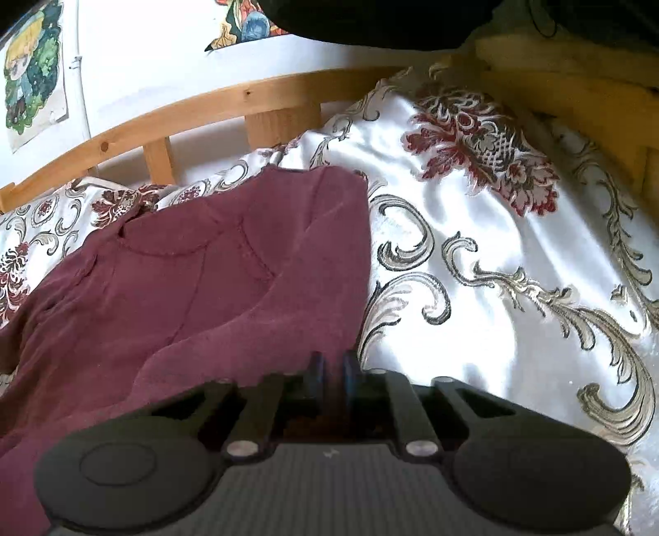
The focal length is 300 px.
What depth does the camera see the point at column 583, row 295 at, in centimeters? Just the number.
14.1
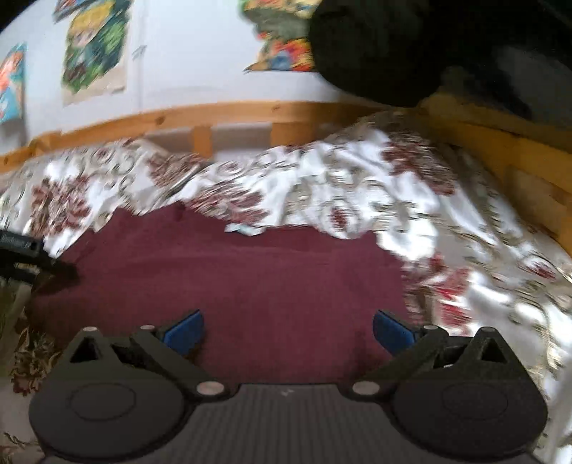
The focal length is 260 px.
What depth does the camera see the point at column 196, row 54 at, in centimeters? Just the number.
52.0
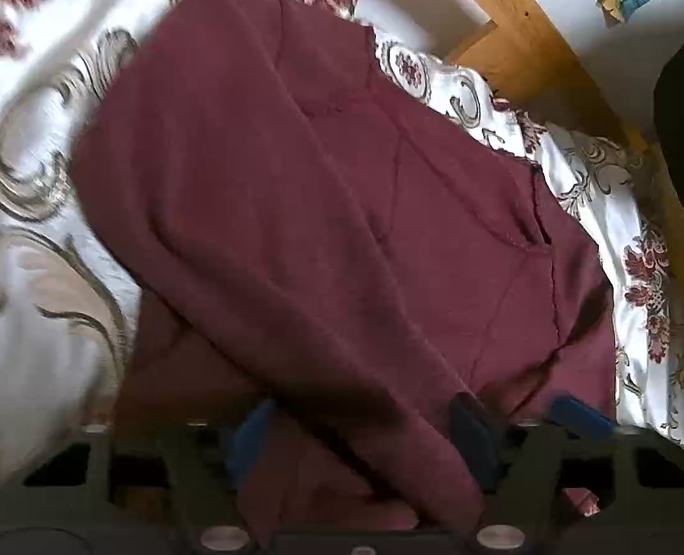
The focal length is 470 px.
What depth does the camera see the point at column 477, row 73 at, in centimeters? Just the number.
47.4
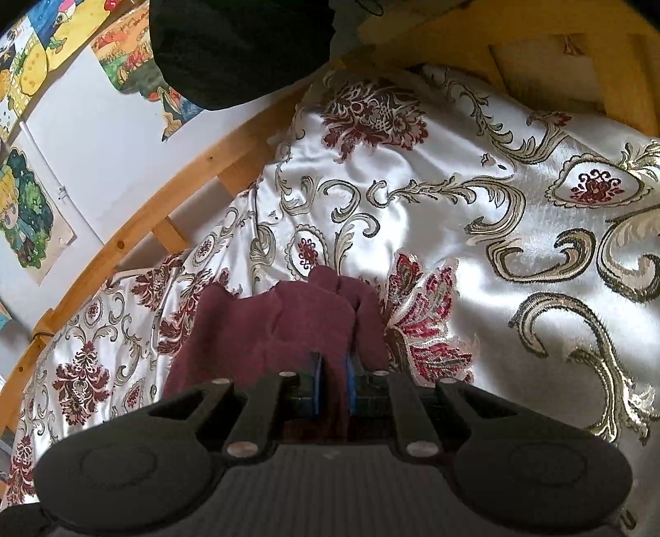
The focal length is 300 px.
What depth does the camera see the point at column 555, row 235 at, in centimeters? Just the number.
12.8
